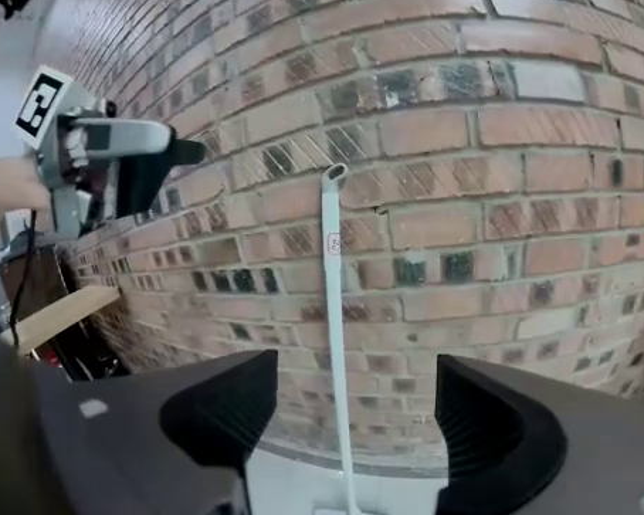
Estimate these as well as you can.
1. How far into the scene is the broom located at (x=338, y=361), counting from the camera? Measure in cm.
29.8
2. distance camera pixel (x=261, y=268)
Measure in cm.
36.7
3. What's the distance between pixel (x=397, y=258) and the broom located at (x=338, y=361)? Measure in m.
0.171
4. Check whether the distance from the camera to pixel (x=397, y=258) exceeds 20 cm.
Yes
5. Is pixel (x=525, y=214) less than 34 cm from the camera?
Yes
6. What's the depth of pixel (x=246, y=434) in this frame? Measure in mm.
69
